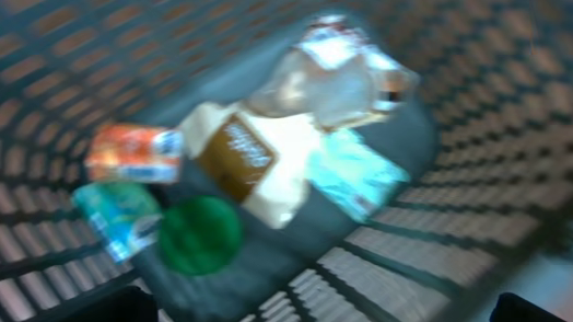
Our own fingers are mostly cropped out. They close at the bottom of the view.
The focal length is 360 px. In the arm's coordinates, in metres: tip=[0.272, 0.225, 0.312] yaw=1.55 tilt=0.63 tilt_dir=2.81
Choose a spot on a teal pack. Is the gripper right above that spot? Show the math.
Teal pack: pixel (354, 175)
Spot straight below the gripper: (260, 251)
Offset right in the image ≈ 0.094 m
Offset up in the image ≈ 0.080 m
Image right, in the arm's axes = (cos(yaw), sin(yaw)) = (cos(1.55), sin(1.55)) = (0.021, 1.000)
Image up, in the arm's axes = (-sin(yaw), cos(yaw)) = (-1.000, 0.021)
Move = offset right × image right + offset up × image up = 0.094 × (0.021, 1.000) + 0.080 × (-1.000, 0.021) = (-0.078, 0.096) m
Target = tip + move = (0.272, 0.225) + (-0.078, 0.096) = (0.194, 0.321) m
Length of the move = √((-0.078)² + 0.096²) = 0.124 m
Lined up (within 0.02 m)? 0.124 ≥ 0.02, so no
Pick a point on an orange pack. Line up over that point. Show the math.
Orange pack: pixel (136, 152)
Spot straight below the gripper: (260, 251)
Offset right in the image ≈ -0.118 m
Offset up in the image ≈ 0.092 m
Image right, in the arm's axes = (cos(yaw), sin(yaw)) = (cos(1.55), sin(1.55)) = (0.021, 1.000)
Image up, in the arm's axes = (-sin(yaw), cos(yaw)) = (-1.000, 0.021)
Move = offset right × image right + offset up × image up = -0.118 × (0.021, 1.000) + 0.092 × (-1.000, 0.021) = (-0.094, -0.116) m
Target = tip + move = (0.272, 0.225) + (-0.094, -0.116) = (0.178, 0.109) m
Length of the move = √((-0.094)² + (-0.116)²) = 0.149 m
Lined up before the move (within 0.02 m)? 0.149 ≥ 0.02, so no
